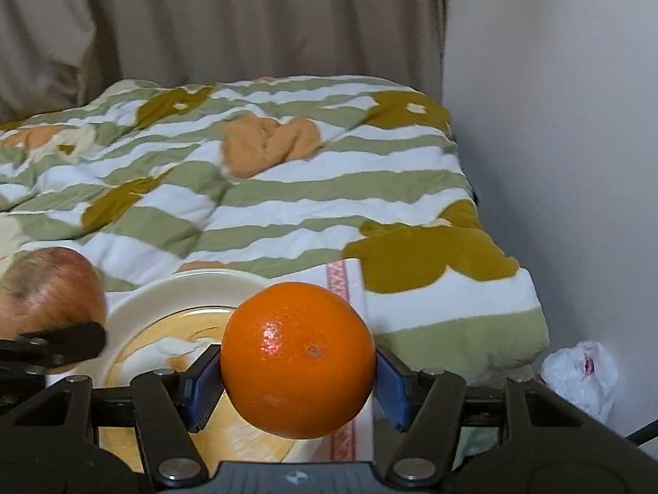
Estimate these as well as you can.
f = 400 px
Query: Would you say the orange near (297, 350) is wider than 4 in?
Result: no
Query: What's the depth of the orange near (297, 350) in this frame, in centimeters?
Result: 11.5 cm
